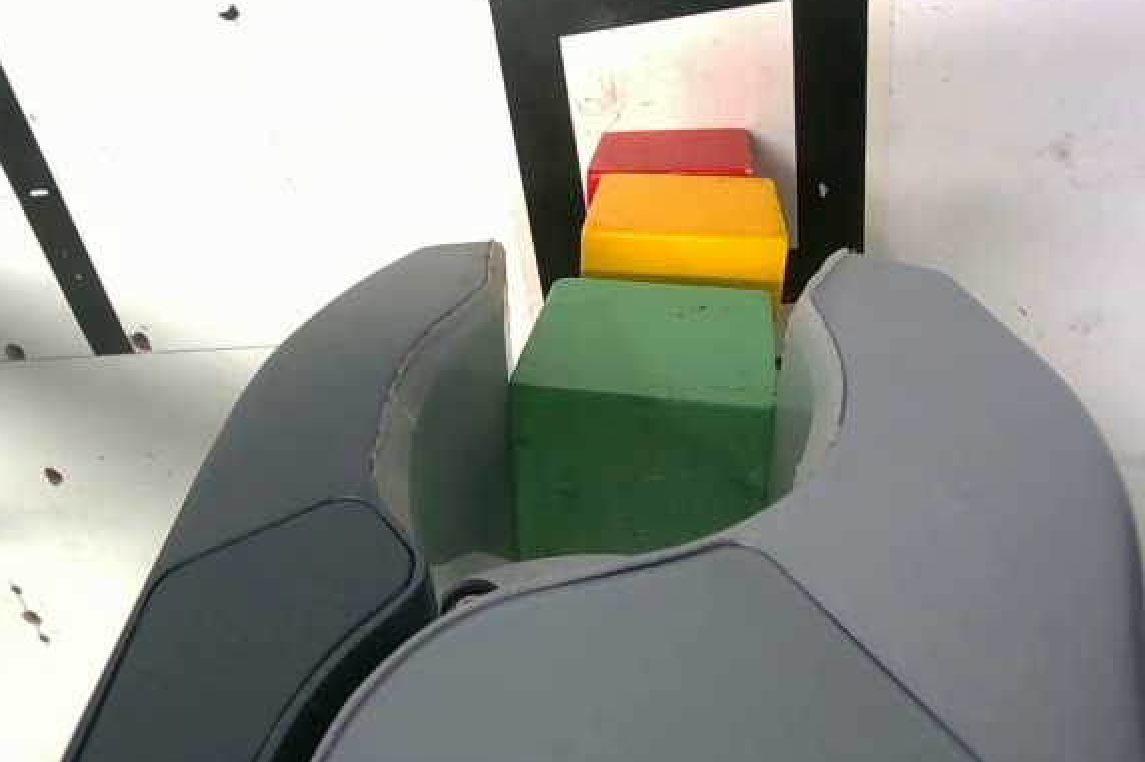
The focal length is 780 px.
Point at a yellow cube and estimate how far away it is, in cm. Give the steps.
Pixel: (701, 231)
Opposite edges: (586, 219), (785, 246)
Apparent size = sqrt((785 - 586)^2 + (246 - 219)^2) = 201 px
Physical size ≈ 3.9 cm
Distance from the camera = focal length * physical size / apparent size = 780 * 3.9 / 201 = 15.1 cm
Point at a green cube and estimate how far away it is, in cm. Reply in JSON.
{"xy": [645, 383], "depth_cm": 11.7}
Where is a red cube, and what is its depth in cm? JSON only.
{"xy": [685, 151], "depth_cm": 20.3}
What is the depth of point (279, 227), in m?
0.27
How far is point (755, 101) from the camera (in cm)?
21.5
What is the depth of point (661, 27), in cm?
21.1
